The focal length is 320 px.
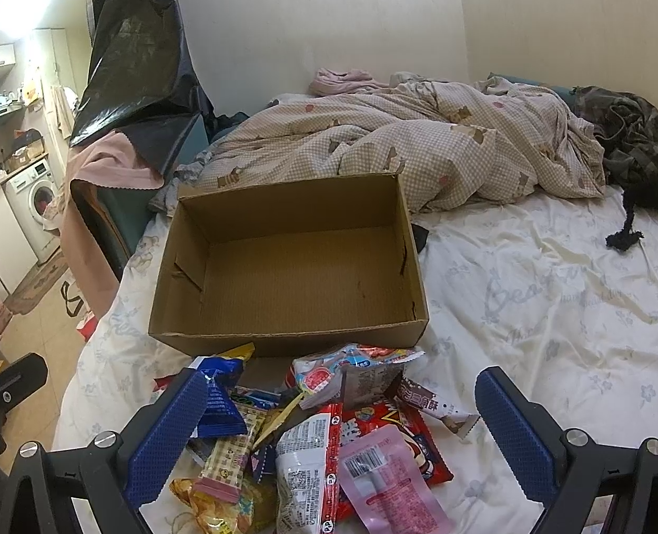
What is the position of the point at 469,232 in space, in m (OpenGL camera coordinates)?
(0.234, 0.060, -0.502)

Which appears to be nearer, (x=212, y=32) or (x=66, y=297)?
(x=66, y=297)

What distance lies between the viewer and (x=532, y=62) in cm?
110.6

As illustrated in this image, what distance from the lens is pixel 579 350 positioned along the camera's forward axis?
264 mm

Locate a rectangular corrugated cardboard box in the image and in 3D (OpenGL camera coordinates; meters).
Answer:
[297, 265], at (-0.041, 0.002, -0.427)

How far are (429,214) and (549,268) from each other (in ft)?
0.83

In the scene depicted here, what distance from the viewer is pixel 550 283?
34.4cm

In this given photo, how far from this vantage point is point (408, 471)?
20.4 cm

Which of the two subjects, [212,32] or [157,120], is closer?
[157,120]

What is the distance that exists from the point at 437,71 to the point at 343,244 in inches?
65.05

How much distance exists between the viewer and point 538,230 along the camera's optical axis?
18.08 inches

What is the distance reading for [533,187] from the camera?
0.57m

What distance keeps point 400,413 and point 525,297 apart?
225 mm

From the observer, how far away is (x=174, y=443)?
3.08 inches

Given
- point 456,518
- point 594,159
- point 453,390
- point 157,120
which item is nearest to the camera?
point 456,518

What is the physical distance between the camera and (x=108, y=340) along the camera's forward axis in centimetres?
41.4

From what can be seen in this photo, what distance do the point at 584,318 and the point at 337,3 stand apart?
5.918 feet

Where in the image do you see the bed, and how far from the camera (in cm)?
(566, 307), 29.6 cm

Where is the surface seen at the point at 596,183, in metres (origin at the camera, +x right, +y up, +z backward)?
(0.600, 0.198, -0.528)
